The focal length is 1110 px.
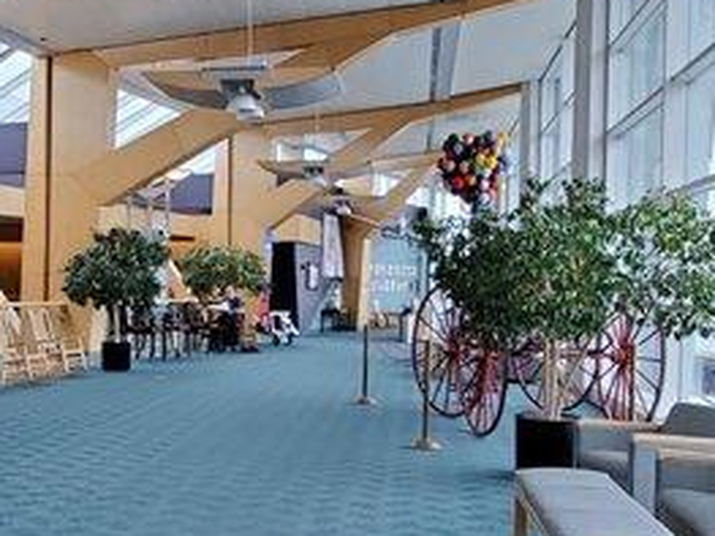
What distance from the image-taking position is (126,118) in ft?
73.8

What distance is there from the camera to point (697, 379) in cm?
880

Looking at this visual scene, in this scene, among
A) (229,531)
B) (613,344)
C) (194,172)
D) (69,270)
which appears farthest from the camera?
(194,172)

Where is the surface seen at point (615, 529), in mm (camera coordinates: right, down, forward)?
(828, 847, 3689)

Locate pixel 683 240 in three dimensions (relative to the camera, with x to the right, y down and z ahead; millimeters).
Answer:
(1739, -142, 6227)

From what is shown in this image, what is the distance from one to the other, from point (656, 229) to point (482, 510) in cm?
182

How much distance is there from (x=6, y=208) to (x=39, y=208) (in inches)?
160

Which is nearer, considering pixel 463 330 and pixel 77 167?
pixel 463 330

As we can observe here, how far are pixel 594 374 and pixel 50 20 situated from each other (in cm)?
747

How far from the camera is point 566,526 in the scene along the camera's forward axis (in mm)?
3738

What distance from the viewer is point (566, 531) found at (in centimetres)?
367

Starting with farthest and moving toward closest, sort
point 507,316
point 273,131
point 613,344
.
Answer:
point 273,131 → point 613,344 → point 507,316

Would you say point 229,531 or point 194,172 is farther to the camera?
point 194,172

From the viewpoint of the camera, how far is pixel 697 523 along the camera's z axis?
14.0 ft

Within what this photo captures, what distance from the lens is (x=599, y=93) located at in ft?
37.0

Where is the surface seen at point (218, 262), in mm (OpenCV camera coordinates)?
(-2245, -89, 17808)

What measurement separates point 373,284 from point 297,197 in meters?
10.0

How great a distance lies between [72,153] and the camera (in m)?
14.7

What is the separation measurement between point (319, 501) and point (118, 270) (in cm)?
823

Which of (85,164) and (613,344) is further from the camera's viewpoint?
(85,164)

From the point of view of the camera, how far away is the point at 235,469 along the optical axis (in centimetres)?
676

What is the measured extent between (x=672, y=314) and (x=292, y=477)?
2.34 metres

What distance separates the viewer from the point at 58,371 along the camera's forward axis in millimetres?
13198
